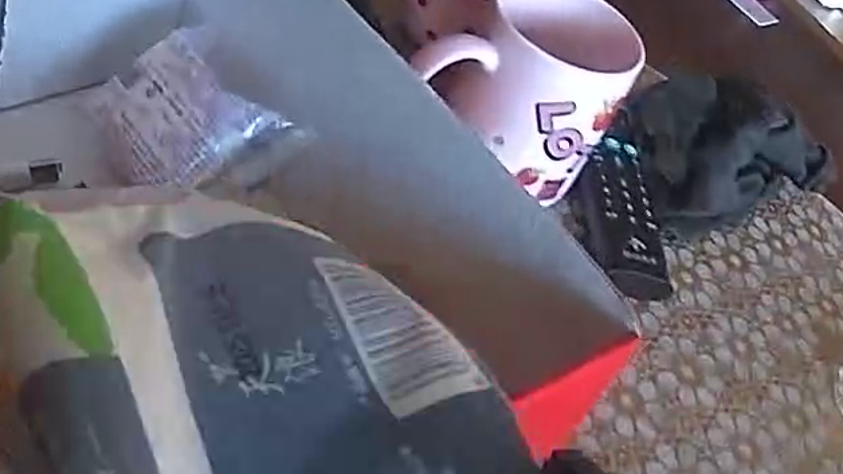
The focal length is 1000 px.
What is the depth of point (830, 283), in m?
0.556
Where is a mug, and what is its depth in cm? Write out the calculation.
Pixel: (551, 114)
Opposite edges: (491, 14), (602, 134)
Size in the image = √((602 − 491)² + (134 − 14)²) = 163 px
Actual size ≈ 8.0 cm
Depth = focal length × actual size ÷ size in the image = 1000 × 8.0 ÷ 163 = 49.1 cm
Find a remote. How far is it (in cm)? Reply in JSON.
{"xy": [618, 223], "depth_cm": 50.2}
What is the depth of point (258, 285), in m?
0.135
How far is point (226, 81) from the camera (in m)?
0.457
